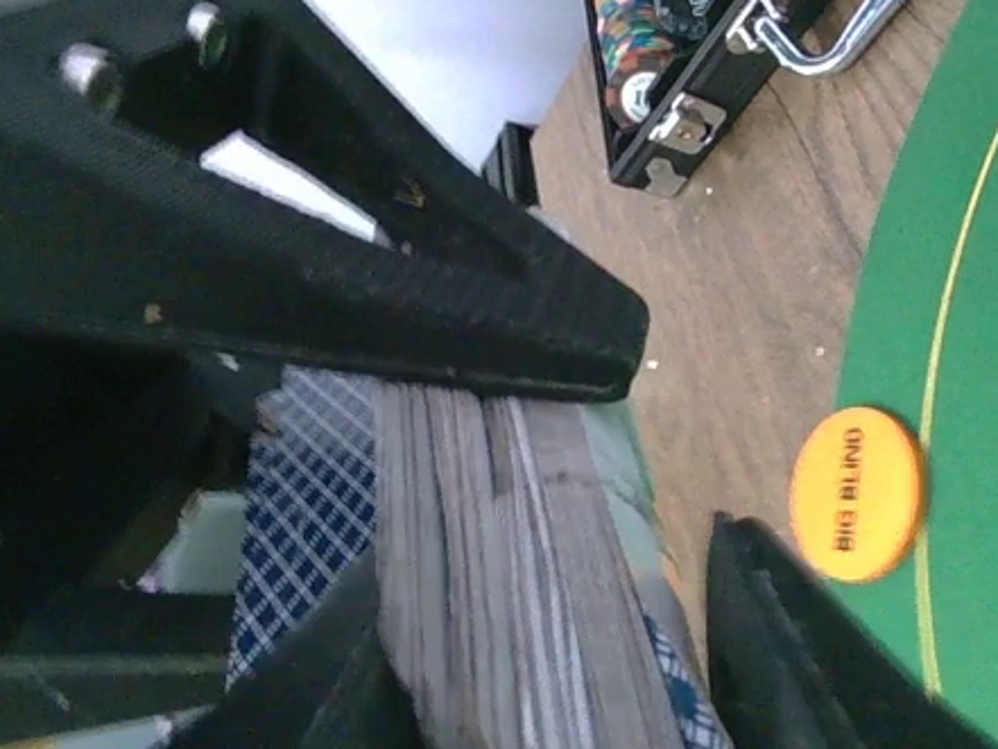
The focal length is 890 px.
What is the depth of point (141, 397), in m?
0.146
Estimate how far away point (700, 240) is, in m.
0.379
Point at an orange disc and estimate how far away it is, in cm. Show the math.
Position in the image: (858, 478)
Edge pixels: (857, 408), (857, 580)
Size in pixels = 580 − 408 = 172 px
Actual size ≈ 4.7 cm
Distance from the camera = focal length × actual size ÷ size in pixels = 890 × 4.7 ÷ 172 = 24.3 cm
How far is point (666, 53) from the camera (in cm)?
39.4
